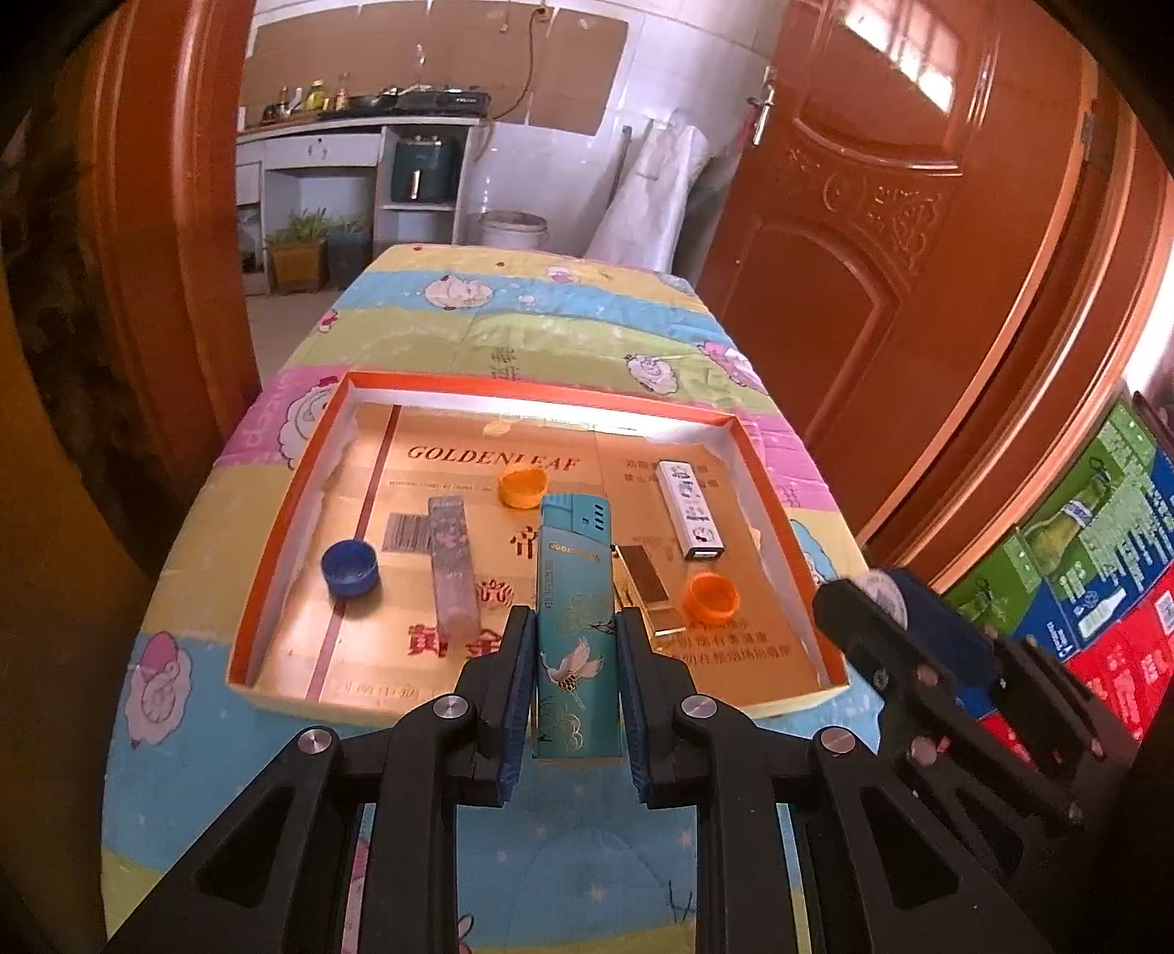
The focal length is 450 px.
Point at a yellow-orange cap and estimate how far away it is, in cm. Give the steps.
Location: (523, 486)
Endpoints: (498, 485), (547, 488)
Size in pixels = √((547 − 498)² + (488 − 485)²) = 49 px
Actual size ≈ 3.0 cm
Depth = focal length × actual size / size in pixels = 450 × 3.0 / 49 = 27.6 cm
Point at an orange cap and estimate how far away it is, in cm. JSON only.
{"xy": [710, 595], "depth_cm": 24.4}
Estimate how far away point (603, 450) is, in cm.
32.4
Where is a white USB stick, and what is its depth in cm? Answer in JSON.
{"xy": [688, 508], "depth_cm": 28.6}
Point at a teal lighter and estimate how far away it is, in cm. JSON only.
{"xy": [574, 624], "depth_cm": 11.7}
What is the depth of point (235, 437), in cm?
26.5
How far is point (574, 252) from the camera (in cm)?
197.2
